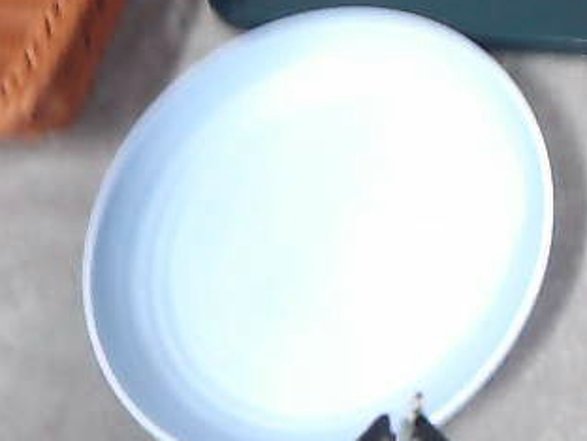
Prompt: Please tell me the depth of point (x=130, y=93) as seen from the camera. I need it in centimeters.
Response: 43.8

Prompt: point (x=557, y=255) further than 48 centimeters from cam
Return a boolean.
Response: false

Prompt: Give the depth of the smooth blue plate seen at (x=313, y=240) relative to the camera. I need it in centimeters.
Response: 36.4

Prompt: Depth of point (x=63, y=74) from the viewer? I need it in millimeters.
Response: 408

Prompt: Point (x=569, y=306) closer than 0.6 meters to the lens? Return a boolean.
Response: true

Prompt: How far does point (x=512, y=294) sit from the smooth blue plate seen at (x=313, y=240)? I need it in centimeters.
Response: 9.1

